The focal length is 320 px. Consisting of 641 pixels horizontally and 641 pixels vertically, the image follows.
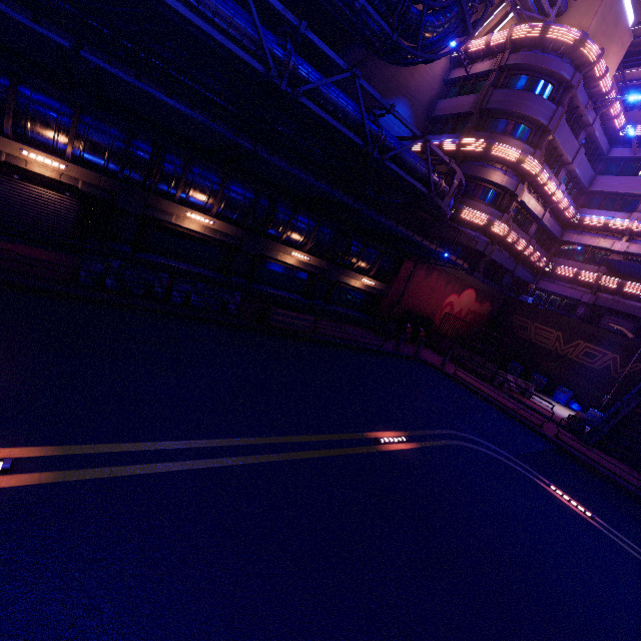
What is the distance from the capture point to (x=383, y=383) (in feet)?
41.3

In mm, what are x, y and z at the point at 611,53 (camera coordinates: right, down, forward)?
(22029, -20209, 24266)

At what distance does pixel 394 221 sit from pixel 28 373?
58.3 ft

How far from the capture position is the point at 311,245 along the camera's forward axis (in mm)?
17078

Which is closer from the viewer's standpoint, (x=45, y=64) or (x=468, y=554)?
(x=468, y=554)

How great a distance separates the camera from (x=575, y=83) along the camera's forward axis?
22.2m

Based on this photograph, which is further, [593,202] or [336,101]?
[593,202]

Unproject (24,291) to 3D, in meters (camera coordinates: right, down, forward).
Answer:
(-7.61, -0.73, 8.24)

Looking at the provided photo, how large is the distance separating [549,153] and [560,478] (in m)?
25.1

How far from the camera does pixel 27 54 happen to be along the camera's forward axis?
8.86m

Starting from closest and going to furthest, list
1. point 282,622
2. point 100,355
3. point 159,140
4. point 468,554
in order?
point 282,622
point 468,554
point 100,355
point 159,140

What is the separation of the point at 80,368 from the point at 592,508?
45.3ft

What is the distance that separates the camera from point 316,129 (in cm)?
1524

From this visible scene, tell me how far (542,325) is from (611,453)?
13.3m

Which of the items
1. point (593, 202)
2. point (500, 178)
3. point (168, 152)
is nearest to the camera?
point (168, 152)

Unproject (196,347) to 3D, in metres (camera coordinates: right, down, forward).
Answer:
(-3.53, 0.76, 9.15)

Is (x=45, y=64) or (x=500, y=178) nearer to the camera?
(x=45, y=64)

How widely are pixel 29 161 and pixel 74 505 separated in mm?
11595

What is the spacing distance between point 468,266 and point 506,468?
18910 millimetres

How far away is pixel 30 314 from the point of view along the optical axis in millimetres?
7355

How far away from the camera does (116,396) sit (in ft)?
19.5

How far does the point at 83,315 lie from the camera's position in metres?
8.27

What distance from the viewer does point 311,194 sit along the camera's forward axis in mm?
13555
